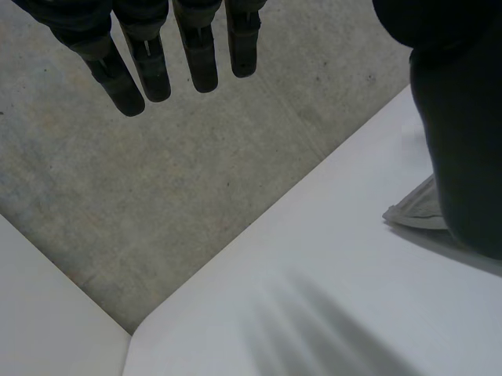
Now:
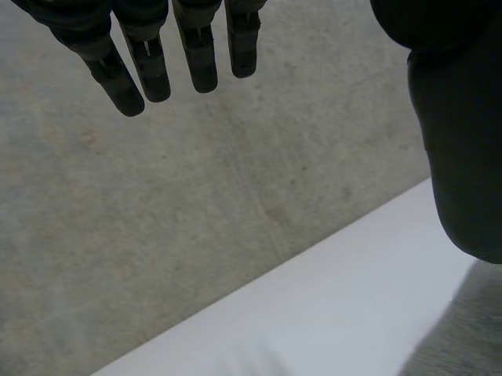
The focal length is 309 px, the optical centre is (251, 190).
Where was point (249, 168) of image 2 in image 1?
[272, 73]
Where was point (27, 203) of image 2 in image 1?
[76, 151]
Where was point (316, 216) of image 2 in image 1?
[346, 109]
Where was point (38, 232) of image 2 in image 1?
[94, 176]
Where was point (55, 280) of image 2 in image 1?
[123, 216]
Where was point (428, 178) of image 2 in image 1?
hidden
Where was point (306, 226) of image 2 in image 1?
[338, 121]
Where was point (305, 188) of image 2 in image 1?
[330, 83]
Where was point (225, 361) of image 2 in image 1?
[303, 238]
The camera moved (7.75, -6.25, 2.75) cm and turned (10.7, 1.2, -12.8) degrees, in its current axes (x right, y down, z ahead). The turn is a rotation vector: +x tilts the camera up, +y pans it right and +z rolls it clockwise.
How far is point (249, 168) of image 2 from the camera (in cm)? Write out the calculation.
Match in image 1: (272, 73)
Lens distortion: small
Corrected for the turn = (272, 73) rotated by (-10.7, -1.2, 12.8) degrees = (283, 141)
Disparity in x = 283 - 249 = 34 px
Pixels from centre = 283 - 251 = 32 px
Depth = (focal length * move right - pixels from centre * move ahead) / disparity = (309 * 7.75 - 32 * 2.75) / 34 = (2394.75 - 88) / 34 = 2306.75 / 34 = 67.8 cm
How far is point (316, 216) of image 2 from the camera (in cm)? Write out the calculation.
Match in image 1: (346, 109)
Lens distortion: small
Corrected for the turn = (346, 109) rotated by (-10.7, -1.2, 12.8) degrees = (346, 190)
Disparity in x = 346 - 316 = 30 px
Pixels from centre = 346 - 251 = 95 px
Depth = (focal length * move right - pixels from centre * move ahead) / disparity = (309 * 7.75 - 95 * 2.75) / 30 = (2394.75 - 261.25) / 30 = 2133.5 / 30 = 71.1 cm
